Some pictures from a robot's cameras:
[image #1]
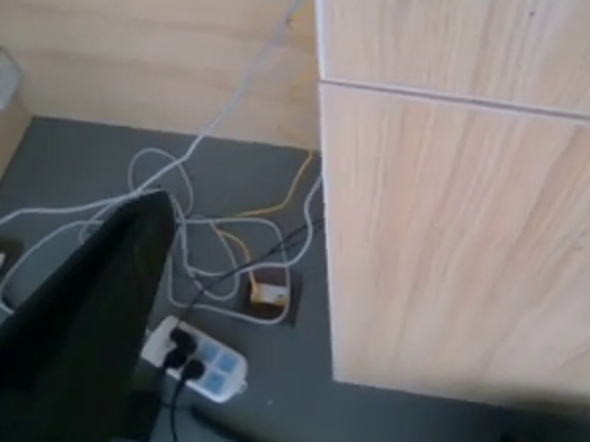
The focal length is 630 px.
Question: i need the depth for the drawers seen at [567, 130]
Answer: Around 15.1 in.

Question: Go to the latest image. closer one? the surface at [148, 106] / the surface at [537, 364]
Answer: The surface at [537, 364].

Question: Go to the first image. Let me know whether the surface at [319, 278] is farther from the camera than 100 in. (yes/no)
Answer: No.

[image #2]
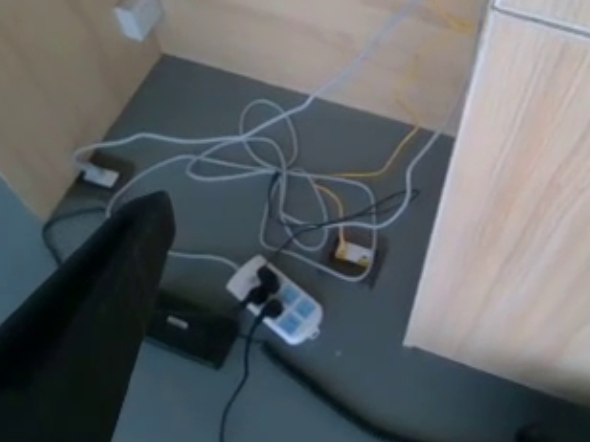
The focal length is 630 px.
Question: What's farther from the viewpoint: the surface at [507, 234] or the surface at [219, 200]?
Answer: The surface at [219, 200].

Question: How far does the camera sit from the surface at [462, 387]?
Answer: Around 40.1 in.

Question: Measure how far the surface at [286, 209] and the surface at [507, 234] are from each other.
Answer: Around 23.2 in.

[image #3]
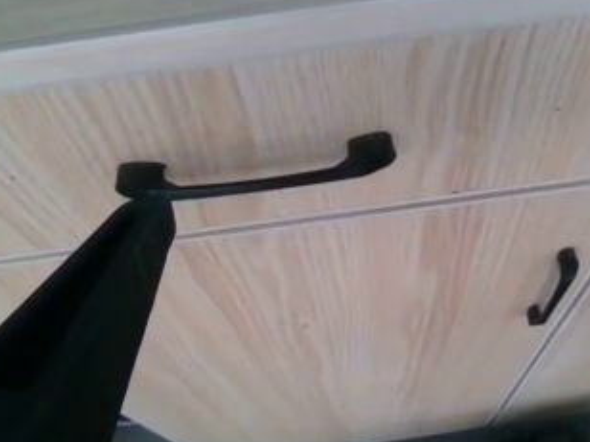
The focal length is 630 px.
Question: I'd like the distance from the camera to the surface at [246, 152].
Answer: Around 11.9 in.

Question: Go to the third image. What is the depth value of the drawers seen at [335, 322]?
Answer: Around 19.7 in.

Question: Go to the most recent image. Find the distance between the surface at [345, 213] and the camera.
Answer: Around 14.1 in.

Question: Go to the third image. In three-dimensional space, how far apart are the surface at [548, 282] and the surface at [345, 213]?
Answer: Around 8.2 in.

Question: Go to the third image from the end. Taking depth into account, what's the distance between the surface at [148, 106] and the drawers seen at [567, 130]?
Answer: Around 36.6 in.

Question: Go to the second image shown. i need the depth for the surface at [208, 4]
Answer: Around 46.4 in.

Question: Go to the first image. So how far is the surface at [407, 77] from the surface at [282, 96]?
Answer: Around 29.1 in.

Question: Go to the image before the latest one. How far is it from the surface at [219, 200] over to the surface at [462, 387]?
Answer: Around 21.3 in.

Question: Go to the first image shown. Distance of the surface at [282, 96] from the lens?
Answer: Around 43.2 in.

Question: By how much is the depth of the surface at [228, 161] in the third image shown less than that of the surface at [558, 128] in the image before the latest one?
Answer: 6.7 in.

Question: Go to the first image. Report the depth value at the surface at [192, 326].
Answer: Around 42.9 in.

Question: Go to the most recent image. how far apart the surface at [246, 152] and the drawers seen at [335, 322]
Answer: Around 9.3 in.

